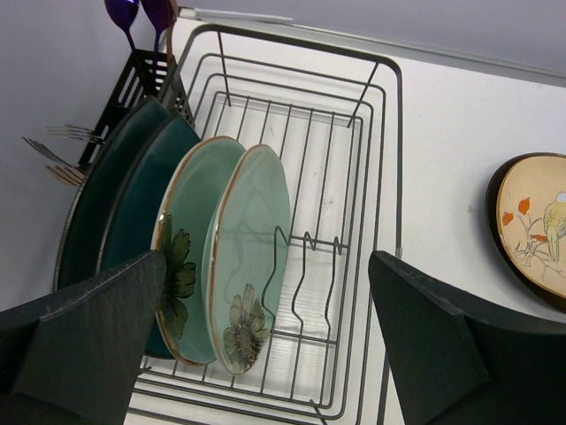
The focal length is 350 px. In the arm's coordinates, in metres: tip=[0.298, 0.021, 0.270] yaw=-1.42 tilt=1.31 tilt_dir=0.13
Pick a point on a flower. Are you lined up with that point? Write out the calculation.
Flower: pixel (181, 274)
Where the gripper would land, going straight down: (258, 319)
Gap right in the picture ≈ -0.058 m
Gap up in the picture ≈ 0.021 m
Picture right, in the arm's axes = (cos(yaw), sin(yaw)) = (cos(-1.42), sin(-1.42)) = (0.150, -0.989)
Picture up, in the arm's axes = (-sin(yaw), cos(yaw)) = (0.989, 0.150)
Move = gap right · picture right + gap up · picture up = -0.058 · (0.150, -0.989) + 0.021 · (0.989, 0.150) = (0.012, 0.061) m
Goal = tip + move = (0.298, 0.021) + (0.012, 0.061) = (0.310, 0.082) m
Distance to move = √(0.012² + 0.061²) = 0.062 m
Lined up (within 0.02 m)? 0.062 ≥ 0.02, so no
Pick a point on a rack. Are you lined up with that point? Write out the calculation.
Rack: pixel (323, 119)
Where the gripper would land, going straight down: (258, 319)
Gap right in the picture ≈ 0.085 m
Gap up in the picture ≈ 0.293 m
Picture right, in the arm's axes = (cos(yaw), sin(yaw)) = (cos(-1.42), sin(-1.42)) = (0.150, -0.989)
Picture up, in the arm's axes = (-sin(yaw), cos(yaw)) = (0.989, 0.150)
Move = gap right · picture right + gap up · picture up = 0.085 · (0.150, -0.989) + 0.293 · (0.989, 0.150) = (0.303, -0.040) m
Goal = tip + move = (0.298, 0.021) + (0.303, -0.040) = (0.601, -0.019) m
Distance to move = √(0.303² + (-0.040)²) = 0.306 m
Lined up (within 0.02 m)? 0.306 ≥ 0.02, so no
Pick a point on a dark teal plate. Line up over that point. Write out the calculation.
Dark teal plate: pixel (130, 223)
Where the gripper would land, going straight down: (258, 319)
Gap right in the picture ≈ -0.087 m
Gap up in the picture ≈ 0.044 m
Picture right, in the arm's axes = (cos(yaw), sin(yaw)) = (cos(-1.42), sin(-1.42)) = (0.150, -0.989)
Picture up, in the arm's axes = (-sin(yaw), cos(yaw)) = (0.989, 0.150)
Move = gap right · picture right + gap up · picture up = -0.087 · (0.150, -0.989) + 0.044 · (0.989, 0.150) = (0.030, 0.093) m
Goal = tip + move = (0.298, 0.021) + (0.030, 0.093) = (0.328, 0.114) m
Distance to move = √(0.030² + 0.093²) = 0.098 m
Lined up before the move (within 0.02 m)? 0.098 ≥ 0.02, so no
